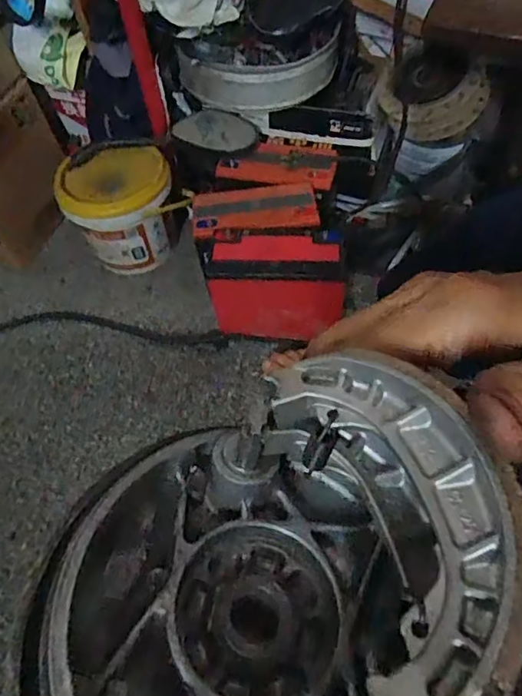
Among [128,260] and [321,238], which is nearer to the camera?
[321,238]

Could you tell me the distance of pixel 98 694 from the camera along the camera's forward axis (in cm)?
15.0

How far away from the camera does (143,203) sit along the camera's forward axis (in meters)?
0.81

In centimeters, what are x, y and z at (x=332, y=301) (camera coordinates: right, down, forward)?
(9.8, -7.1, 73.1)

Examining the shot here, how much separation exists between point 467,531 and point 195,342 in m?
0.72

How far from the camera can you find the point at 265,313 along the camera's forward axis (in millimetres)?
761

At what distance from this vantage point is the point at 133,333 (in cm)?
85.9

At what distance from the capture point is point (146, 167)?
2.727 ft

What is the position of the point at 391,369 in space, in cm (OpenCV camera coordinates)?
(3.9, 0.5, 16.3)

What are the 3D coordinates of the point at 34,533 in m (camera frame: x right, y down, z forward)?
(-0.282, 0.222, 0.721)

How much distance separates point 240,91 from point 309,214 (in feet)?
0.69

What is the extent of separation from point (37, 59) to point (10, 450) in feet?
1.95

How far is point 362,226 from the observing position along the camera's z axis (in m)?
0.92

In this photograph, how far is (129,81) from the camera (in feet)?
2.52

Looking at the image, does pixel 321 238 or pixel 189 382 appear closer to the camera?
pixel 321 238

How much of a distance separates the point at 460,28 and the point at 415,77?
0.20 meters

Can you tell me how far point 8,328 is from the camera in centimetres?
89.3

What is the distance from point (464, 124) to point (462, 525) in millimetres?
792

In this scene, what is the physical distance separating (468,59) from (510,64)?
2.62 inches

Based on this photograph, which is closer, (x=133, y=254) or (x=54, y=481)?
(x=54, y=481)

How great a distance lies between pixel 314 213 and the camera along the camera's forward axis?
748mm
